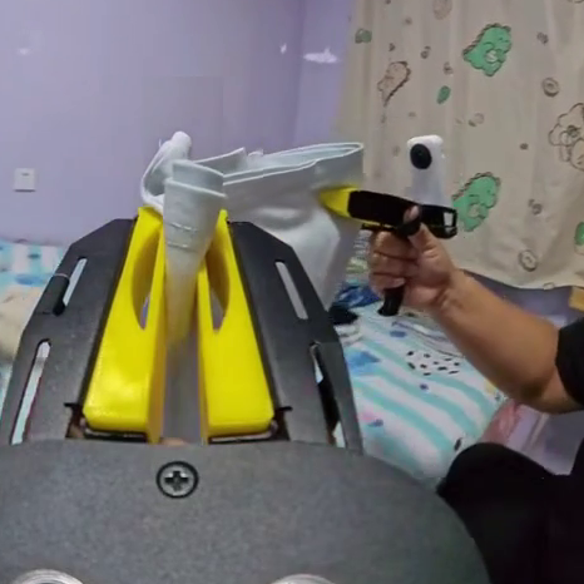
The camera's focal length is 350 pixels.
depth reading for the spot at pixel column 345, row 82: 1.87m
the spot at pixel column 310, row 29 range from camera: 2.00m
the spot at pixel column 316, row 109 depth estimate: 2.09m
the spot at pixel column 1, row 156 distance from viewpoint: 1.20m
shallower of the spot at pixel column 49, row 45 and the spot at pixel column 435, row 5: The spot at pixel column 49, row 45
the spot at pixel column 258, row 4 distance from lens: 1.80m
